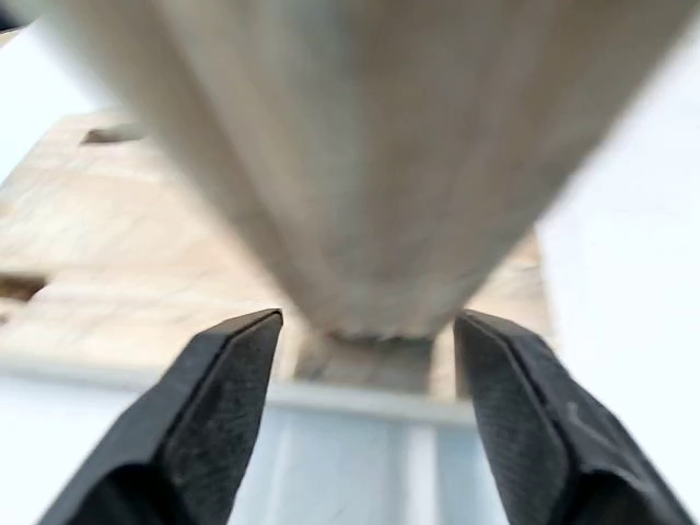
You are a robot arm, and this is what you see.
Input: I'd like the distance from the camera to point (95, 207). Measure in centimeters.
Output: 13.9 cm
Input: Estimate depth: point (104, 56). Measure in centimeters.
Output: 3.4 cm
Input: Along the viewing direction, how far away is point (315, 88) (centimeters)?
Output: 3.5 cm
